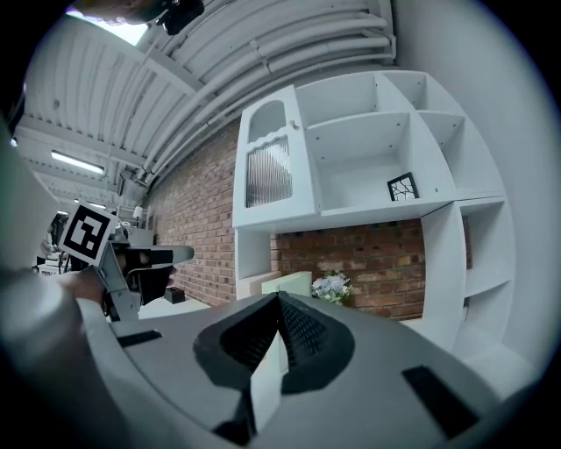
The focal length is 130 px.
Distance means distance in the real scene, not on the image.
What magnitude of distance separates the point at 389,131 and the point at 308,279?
2.158 feet

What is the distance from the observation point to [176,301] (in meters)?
0.800

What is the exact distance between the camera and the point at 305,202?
34.0cm

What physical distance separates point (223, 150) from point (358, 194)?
1.196 m

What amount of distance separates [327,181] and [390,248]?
0.418m

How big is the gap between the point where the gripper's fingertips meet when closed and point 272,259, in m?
0.624

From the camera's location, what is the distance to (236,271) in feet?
1.438

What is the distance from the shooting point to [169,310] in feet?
2.177

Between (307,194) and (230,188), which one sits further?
(230,188)

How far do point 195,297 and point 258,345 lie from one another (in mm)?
1276

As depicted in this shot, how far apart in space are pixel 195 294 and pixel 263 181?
1150mm

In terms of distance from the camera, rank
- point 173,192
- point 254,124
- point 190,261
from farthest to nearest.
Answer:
point 173,192 > point 190,261 > point 254,124

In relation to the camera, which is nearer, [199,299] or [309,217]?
[309,217]

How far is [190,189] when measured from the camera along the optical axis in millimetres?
1250

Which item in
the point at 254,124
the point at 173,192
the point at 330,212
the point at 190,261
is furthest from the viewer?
the point at 173,192

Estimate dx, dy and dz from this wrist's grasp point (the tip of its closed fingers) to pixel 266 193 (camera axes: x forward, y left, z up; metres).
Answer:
(0.311, 0.038, 0.159)

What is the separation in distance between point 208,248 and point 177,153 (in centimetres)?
147.2

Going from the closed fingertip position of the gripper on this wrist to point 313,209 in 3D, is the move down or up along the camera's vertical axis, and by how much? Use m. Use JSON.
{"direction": "up", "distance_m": 0.096}

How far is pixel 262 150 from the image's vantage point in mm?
453

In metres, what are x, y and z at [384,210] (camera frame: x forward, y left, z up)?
(0.289, -0.270, 0.042)

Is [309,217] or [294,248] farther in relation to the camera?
[294,248]

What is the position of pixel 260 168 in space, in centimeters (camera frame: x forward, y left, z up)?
(44.4, 6.8, 20.3)

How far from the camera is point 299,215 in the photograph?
344mm

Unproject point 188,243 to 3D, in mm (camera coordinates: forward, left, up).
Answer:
(1113, 870, -165)

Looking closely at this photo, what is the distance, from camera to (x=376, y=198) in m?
0.477

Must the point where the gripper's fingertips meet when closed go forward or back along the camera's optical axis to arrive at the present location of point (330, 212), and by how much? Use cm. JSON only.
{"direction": "forward", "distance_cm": 22.3}

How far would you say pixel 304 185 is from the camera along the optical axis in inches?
13.67
